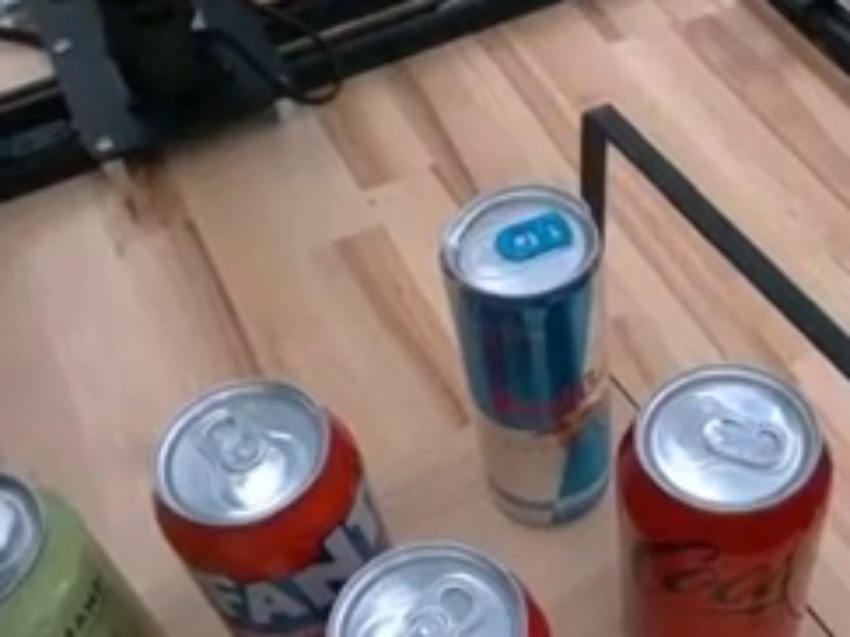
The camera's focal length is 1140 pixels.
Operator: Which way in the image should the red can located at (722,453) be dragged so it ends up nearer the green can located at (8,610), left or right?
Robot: left
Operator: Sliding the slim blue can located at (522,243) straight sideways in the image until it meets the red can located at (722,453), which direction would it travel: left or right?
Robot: right
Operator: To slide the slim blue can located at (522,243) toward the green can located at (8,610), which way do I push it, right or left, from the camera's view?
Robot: left
